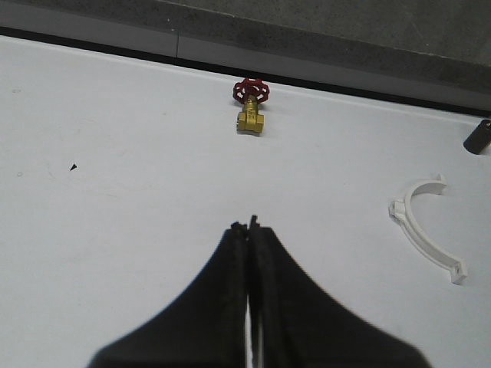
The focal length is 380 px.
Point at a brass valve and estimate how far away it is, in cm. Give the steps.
Position in the image: (251, 92)
Edge pixels: (245, 129), (253, 79)
Size in the image = √((253 - 245)² + (129 - 79)²) = 51 px
Physical size ≈ 7.2 cm
Depth = focal length × physical size / size in the image = 380 × 7.2 / 51 = 53.6 cm
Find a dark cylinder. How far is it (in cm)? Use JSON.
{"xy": [478, 141], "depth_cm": 55.9}
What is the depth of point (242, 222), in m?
0.411
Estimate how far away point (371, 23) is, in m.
0.589
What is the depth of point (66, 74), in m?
0.513
